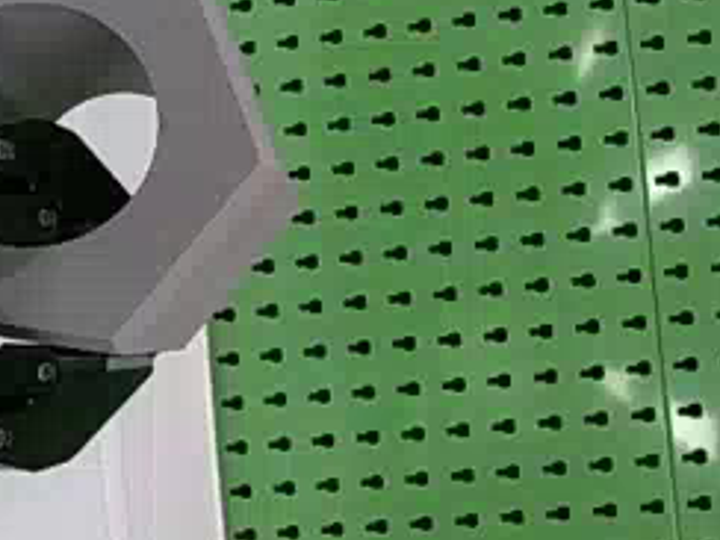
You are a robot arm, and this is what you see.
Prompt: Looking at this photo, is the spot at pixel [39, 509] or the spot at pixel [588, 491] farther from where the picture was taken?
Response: spot at pixel [588, 491]

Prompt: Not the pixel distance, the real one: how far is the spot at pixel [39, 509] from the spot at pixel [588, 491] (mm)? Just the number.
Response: 510

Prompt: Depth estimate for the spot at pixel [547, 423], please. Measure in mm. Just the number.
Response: 678

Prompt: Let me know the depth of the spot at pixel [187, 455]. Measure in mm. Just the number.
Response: 645

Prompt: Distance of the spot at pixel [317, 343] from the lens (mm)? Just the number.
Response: 707

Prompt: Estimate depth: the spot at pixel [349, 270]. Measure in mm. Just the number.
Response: 707

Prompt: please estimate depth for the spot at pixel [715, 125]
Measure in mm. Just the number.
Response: 660

